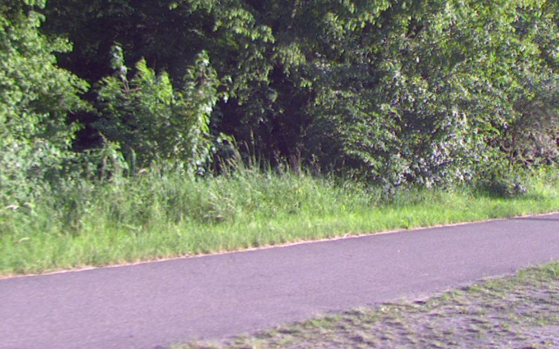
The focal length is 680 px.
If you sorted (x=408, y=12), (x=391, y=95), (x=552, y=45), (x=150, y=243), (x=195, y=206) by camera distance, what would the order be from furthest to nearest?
1. (x=552, y=45)
2. (x=408, y=12)
3. (x=391, y=95)
4. (x=195, y=206)
5. (x=150, y=243)

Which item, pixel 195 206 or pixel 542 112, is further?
pixel 542 112

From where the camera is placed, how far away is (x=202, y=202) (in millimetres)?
10445

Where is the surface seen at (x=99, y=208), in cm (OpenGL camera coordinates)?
(-251, -45, -940)

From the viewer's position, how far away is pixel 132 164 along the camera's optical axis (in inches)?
466

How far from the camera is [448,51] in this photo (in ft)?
47.6

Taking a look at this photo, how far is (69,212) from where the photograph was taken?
364 inches

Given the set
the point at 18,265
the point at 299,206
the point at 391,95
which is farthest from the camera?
the point at 391,95

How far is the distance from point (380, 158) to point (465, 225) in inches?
83.0

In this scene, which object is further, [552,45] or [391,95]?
[552,45]

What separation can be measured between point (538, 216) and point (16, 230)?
10.2m

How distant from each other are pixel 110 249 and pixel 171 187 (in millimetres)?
2486

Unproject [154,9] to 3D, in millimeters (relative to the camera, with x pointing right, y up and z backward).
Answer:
(-3352, 4260, -18013)

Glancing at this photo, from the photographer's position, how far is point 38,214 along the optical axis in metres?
8.70

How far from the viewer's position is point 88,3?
51.2 feet

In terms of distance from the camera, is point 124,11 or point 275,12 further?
point 124,11

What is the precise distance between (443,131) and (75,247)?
844cm

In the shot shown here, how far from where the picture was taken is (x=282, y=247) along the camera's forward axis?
30.3ft

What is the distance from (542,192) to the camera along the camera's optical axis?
55.6ft

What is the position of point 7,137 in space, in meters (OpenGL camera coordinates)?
(-4.01, 0.52, -9.92)

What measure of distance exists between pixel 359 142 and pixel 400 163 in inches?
34.5

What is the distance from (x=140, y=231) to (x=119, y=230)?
29cm

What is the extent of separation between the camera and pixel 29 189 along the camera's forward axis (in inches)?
362
